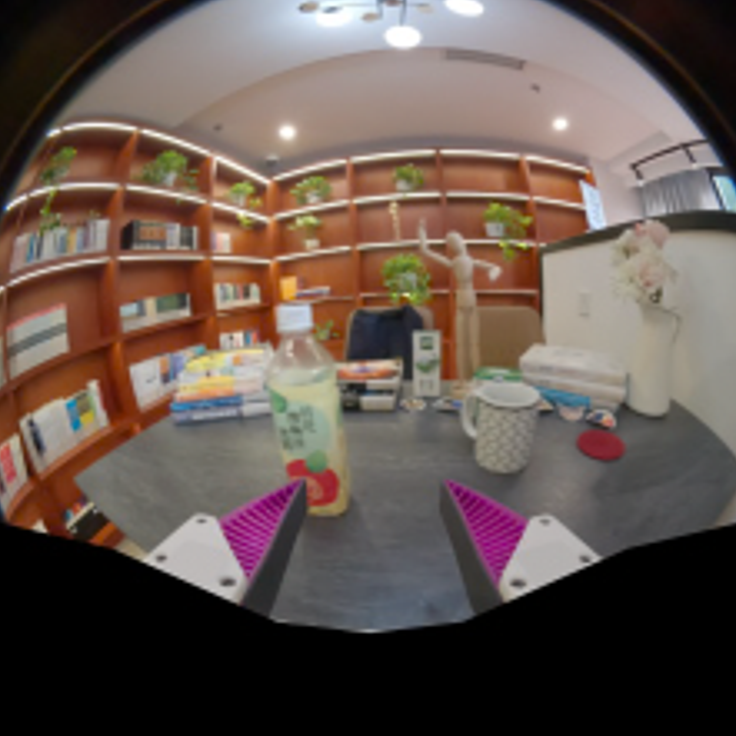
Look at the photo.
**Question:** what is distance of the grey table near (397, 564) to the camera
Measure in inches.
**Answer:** About 8.7 in.

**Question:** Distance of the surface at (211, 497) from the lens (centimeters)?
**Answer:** About 31.2 cm.

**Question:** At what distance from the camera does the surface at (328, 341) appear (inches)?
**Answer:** About 109.5 in.

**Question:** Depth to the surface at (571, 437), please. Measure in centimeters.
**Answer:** About 37.6 cm.

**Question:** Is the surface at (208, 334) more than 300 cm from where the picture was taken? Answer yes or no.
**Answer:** No.

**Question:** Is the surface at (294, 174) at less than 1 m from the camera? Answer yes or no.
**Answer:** No.

